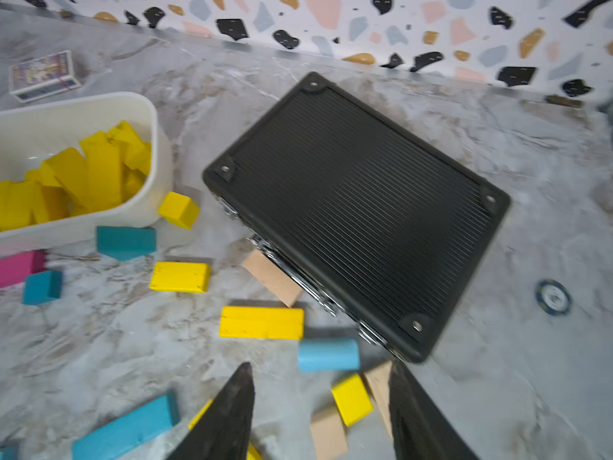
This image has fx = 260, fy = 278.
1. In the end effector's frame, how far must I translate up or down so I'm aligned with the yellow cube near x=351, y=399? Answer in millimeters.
down 155
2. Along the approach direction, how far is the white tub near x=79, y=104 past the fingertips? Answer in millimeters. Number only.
287
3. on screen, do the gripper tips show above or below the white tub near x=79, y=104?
below
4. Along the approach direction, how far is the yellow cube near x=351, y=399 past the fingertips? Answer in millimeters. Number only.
88
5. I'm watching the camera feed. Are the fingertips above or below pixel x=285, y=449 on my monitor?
above
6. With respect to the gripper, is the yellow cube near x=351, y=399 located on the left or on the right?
right
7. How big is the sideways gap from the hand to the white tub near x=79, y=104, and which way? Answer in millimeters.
left 305
